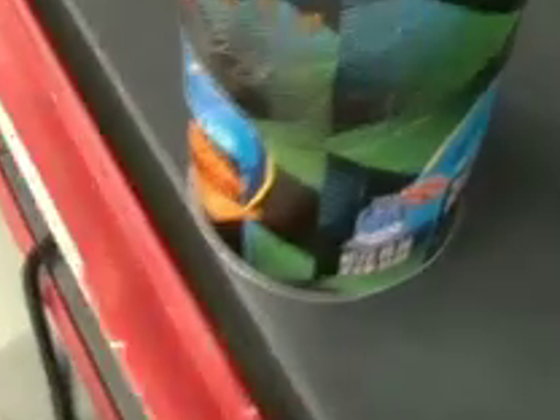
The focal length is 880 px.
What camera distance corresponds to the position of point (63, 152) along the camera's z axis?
24.0 centimetres

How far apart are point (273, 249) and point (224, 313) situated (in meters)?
0.029

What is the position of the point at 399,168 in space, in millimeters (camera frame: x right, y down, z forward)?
(21, -7, 156)

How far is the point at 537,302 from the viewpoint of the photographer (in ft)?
0.673

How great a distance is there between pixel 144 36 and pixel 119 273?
0.218ft

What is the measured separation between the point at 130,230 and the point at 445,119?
0.098 metres

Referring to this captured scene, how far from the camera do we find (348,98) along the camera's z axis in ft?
0.448

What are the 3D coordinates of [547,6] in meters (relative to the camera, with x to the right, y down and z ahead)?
(0.076, -0.058, 0.251)

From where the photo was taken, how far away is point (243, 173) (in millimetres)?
163

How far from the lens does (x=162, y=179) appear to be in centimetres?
22.1

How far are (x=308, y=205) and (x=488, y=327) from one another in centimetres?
6.1

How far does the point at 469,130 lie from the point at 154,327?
0.099m

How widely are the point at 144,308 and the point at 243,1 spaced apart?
11.6 cm

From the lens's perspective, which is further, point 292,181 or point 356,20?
point 292,181

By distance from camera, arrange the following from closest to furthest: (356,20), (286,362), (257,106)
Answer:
(356,20) < (257,106) < (286,362)

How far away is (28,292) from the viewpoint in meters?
1.194

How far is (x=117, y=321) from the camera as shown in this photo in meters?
0.235

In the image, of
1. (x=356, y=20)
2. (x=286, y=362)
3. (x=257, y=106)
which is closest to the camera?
(x=356, y=20)

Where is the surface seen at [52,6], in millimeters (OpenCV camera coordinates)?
(-66, -59, 251)

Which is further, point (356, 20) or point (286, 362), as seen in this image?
point (286, 362)

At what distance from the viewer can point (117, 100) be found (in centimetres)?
23.2

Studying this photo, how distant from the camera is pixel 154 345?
8.70 inches
